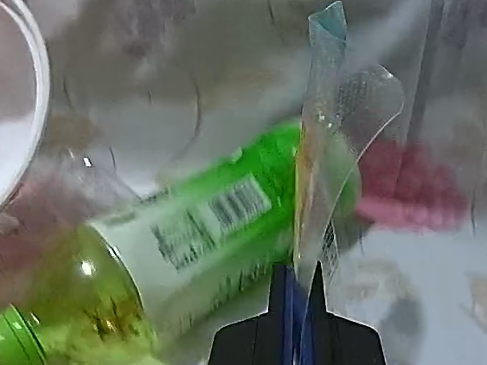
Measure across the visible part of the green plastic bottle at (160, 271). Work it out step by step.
True size ≈ 5.8 cm
Edges: (129, 208), (189, 327)
Apparent size = √((189 − 129)² + (327 − 208)²) = 133 px
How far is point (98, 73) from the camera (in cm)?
33.0
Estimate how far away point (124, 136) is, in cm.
35.6
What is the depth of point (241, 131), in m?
0.349
